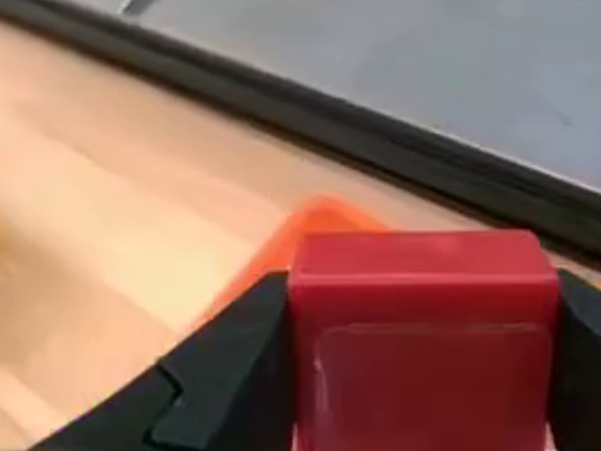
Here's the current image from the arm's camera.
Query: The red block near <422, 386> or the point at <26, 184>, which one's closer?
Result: The red block near <422, 386>.
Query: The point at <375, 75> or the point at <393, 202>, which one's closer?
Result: The point at <393, 202>.
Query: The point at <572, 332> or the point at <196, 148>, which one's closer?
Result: The point at <572, 332>.
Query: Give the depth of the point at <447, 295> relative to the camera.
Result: Approx. 0.089 m.
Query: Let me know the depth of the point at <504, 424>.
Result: Approx. 0.094 m.
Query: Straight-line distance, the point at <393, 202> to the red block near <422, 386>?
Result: Approx. 0.215 m.
